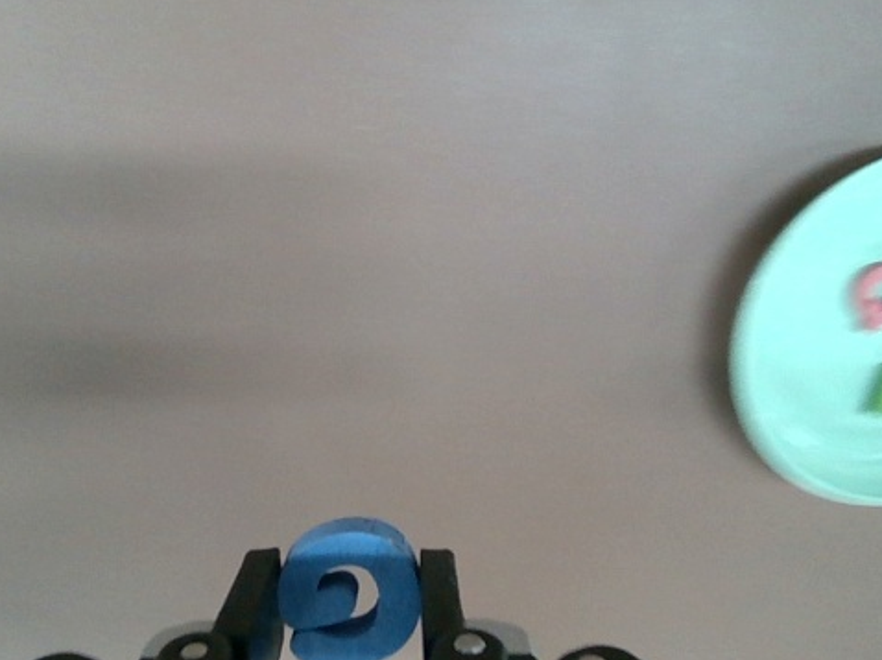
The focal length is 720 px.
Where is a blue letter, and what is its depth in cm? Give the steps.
Location: (347, 590)
Edge pixels: (279, 602), (419, 585)
Apparent size = sqrt((419 - 279)^2 + (602 - 585)^2) = 141 px
Actual size: about 2.9 cm
Distance from the camera = focal length * actual size / apparent size = 720 * 2.9 / 141 = 14.8 cm
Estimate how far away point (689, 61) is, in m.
0.346
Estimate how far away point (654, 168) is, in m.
0.361
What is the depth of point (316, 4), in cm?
33.2
